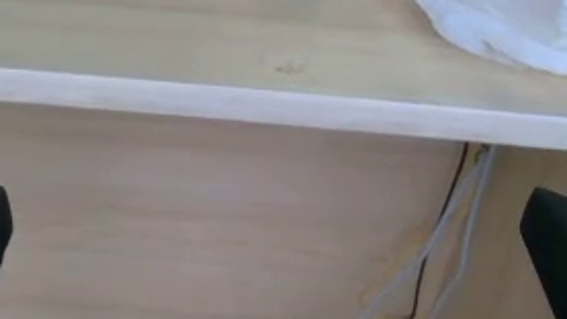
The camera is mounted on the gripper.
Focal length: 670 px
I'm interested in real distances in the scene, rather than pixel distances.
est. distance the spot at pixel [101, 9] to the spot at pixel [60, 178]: 0.529 meters.
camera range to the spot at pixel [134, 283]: 1.014 meters.
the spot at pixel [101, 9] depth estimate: 0.432 meters.
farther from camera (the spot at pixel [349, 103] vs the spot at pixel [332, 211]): The spot at pixel [332, 211].
